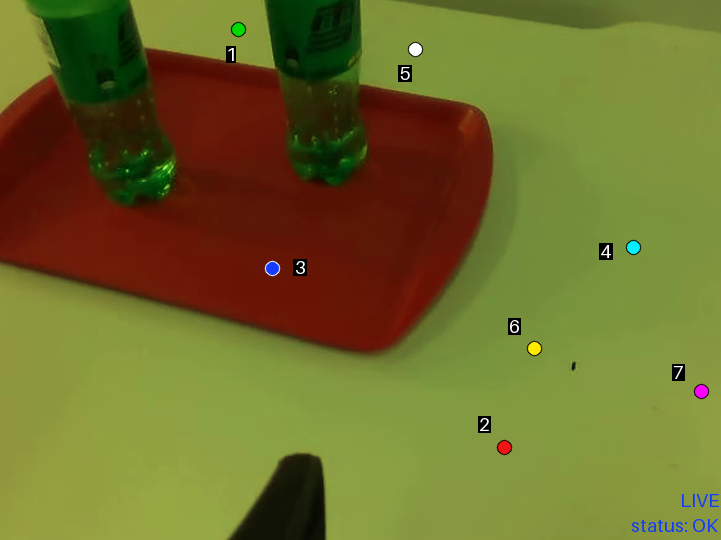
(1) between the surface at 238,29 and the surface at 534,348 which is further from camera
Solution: the surface at 238,29
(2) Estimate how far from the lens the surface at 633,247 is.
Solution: 0.527 meters
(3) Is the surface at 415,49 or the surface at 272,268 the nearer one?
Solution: the surface at 272,268
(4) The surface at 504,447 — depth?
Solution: 0.425 meters
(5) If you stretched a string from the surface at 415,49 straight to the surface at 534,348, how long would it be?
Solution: 0.346 meters
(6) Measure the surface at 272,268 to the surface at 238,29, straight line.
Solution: 0.317 meters
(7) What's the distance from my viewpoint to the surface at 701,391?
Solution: 0.446 meters
